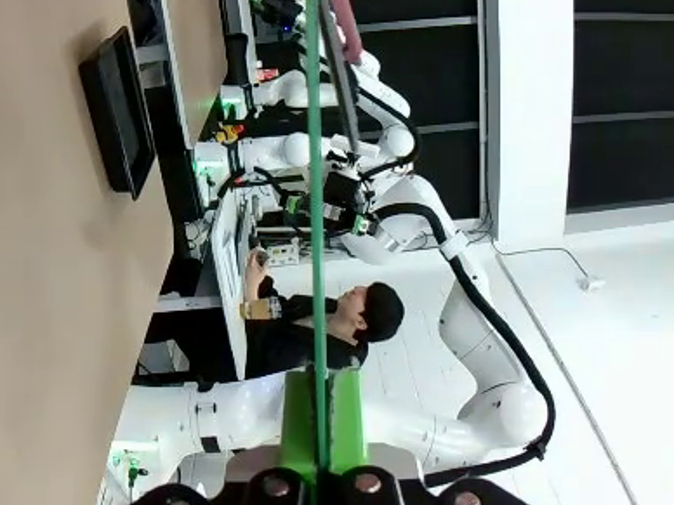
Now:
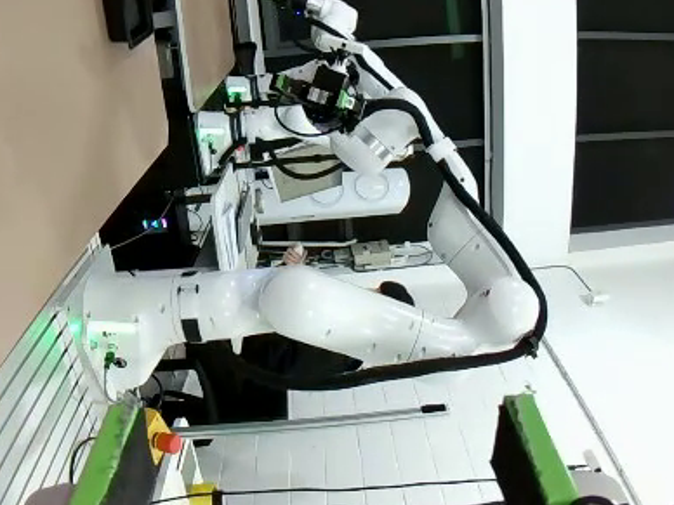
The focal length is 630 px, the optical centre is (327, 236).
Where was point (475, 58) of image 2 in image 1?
[469, 40]
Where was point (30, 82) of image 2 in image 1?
[42, 321]
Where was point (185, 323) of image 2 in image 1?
[204, 440]
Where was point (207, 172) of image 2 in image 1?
[206, 204]
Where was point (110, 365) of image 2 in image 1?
[135, 477]
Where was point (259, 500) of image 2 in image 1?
hidden
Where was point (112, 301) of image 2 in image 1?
[132, 420]
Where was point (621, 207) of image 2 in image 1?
[616, 187]
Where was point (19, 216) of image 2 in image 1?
[57, 469]
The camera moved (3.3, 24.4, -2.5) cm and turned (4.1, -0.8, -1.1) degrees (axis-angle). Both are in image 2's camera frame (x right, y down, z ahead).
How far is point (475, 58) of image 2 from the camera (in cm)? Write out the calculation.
In image 1: (469, 40)
Lens distortion: too large to triangulate
Depth by eye ≈ 473.1 cm
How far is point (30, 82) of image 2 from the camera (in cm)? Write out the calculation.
In image 1: (42, 321)
Lens distortion: too large to triangulate
Depth by eye ≈ 52.0 cm
